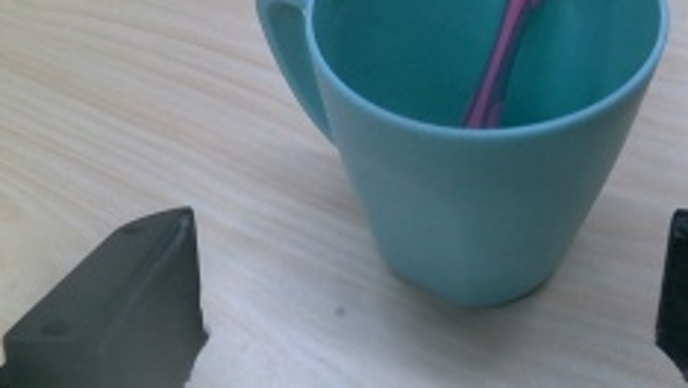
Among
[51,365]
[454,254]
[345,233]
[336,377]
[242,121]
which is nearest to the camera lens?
[51,365]

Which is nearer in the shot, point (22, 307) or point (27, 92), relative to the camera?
point (22, 307)

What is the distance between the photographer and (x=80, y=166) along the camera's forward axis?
0.921 ft

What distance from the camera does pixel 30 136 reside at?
0.969 ft

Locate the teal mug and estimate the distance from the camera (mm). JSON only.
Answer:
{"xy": [474, 213], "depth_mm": 159}

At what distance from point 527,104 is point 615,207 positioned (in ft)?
0.174

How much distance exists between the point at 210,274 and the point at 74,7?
19.3 centimetres

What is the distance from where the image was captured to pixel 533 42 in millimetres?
201

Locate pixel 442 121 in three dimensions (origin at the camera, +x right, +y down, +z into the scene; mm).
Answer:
(36, -26, 234)

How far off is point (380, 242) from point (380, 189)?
4.5cm

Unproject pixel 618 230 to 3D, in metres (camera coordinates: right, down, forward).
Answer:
(0.100, 0.013, 0.227)

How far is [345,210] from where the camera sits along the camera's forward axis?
0.814ft

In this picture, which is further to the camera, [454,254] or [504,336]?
[504,336]

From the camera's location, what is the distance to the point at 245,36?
316 mm

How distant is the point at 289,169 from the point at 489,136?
5.63 inches

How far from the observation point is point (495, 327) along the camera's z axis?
213mm

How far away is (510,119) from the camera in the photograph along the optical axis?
22.9 cm

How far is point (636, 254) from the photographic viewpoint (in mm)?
221
